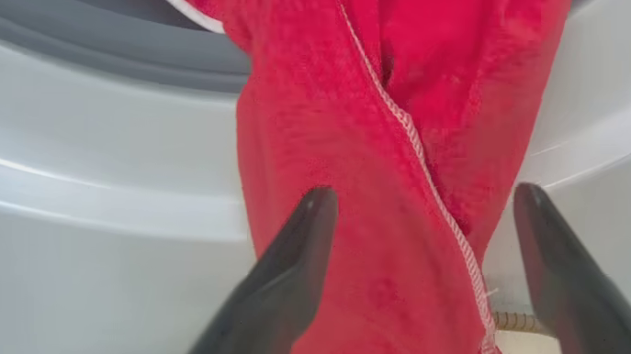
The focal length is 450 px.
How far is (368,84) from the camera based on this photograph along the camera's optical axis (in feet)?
0.413

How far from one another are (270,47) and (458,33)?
0.056m

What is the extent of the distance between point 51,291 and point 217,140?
0.166 m

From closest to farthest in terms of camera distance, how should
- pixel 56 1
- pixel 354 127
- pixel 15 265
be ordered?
1. pixel 354 127
2. pixel 56 1
3. pixel 15 265

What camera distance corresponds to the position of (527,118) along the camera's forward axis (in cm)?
13.7

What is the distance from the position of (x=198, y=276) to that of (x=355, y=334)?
11.8 cm

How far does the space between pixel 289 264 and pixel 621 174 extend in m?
0.189

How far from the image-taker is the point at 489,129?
0.443 feet

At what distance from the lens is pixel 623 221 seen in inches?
9.05

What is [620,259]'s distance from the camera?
10.55 inches

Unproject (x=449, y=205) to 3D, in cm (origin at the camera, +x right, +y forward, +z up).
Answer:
(4.7, 15.7, -1.1)

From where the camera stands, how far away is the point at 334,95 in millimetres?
132

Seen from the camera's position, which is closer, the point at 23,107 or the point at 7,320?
the point at 23,107

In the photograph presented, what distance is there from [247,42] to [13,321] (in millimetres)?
294

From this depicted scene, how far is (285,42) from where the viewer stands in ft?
0.435

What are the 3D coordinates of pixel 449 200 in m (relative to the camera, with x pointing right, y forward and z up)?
(0.047, 0.155, -0.009)

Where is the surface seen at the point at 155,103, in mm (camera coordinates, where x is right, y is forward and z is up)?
(-65, 203, 31)

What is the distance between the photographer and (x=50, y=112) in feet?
0.688

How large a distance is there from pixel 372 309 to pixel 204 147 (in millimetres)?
105

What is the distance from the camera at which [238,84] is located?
191 mm

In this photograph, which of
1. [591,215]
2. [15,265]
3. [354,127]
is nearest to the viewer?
[354,127]

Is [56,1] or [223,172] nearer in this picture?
[56,1]

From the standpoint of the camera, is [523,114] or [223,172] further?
[223,172]
